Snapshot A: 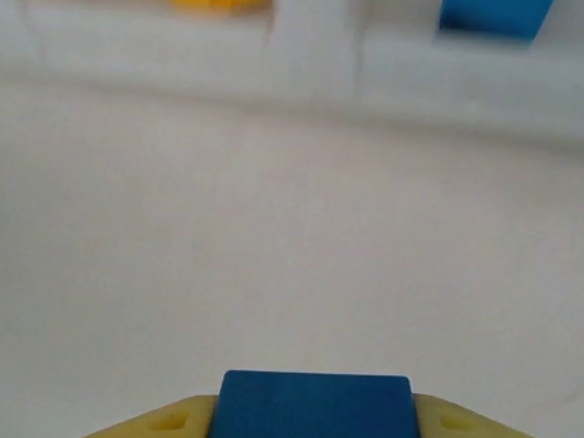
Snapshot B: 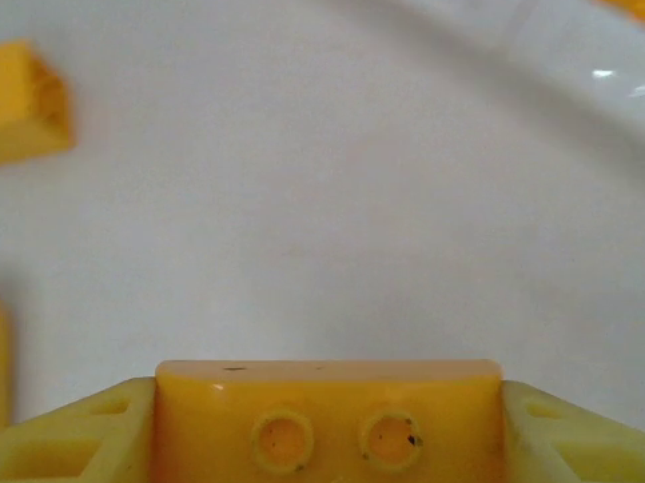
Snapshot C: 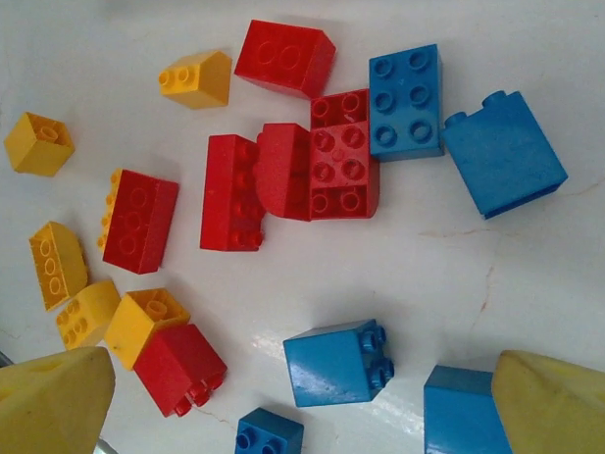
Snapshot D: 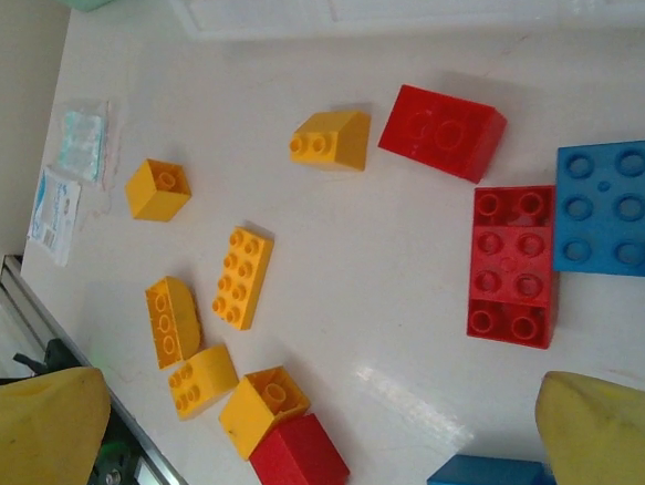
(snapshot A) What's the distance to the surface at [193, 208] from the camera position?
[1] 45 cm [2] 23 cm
[2] 23 cm
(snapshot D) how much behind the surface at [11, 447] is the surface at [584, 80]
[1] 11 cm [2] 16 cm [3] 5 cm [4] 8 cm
[1] 11 cm
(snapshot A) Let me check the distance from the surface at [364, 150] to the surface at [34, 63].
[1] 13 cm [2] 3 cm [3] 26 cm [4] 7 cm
[1] 13 cm
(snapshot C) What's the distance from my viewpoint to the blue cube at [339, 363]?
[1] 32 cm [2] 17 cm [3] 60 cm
[2] 17 cm
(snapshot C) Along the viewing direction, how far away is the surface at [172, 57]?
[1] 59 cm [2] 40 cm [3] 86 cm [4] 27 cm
[4] 27 cm
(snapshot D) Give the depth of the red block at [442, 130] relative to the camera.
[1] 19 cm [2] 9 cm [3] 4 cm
[1] 19 cm
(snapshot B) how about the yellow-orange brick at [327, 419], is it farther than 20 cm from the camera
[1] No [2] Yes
[1] No
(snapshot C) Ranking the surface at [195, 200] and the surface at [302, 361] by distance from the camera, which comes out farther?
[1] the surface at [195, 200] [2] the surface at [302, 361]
[1] the surface at [195, 200]
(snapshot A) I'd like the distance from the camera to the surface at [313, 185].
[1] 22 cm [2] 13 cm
[1] 22 cm
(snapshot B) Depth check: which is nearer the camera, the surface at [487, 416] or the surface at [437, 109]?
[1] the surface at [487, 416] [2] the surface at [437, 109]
[1] the surface at [487, 416]
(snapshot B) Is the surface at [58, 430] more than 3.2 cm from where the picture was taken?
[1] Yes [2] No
[1] Yes
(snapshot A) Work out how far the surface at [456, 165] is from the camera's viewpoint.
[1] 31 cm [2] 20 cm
[2] 20 cm
